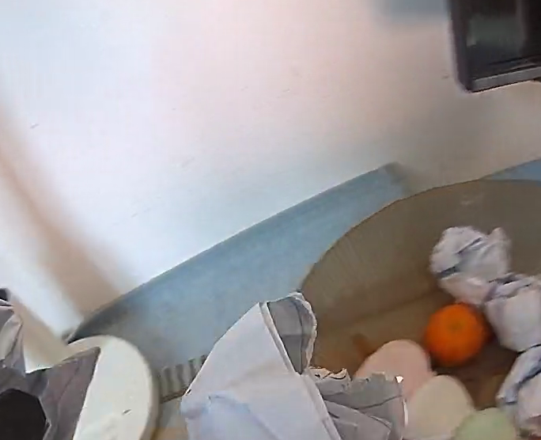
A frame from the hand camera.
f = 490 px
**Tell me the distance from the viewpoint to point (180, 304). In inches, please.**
It's 16.8 inches away.

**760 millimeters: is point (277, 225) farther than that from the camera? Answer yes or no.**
no

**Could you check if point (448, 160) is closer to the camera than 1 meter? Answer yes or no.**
yes

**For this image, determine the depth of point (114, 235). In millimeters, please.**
It's about 394 millimeters away.

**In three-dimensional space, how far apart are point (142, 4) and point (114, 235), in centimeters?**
Around 19.1 centimeters.

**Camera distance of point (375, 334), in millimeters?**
Roughly 318 millimeters from the viewpoint.

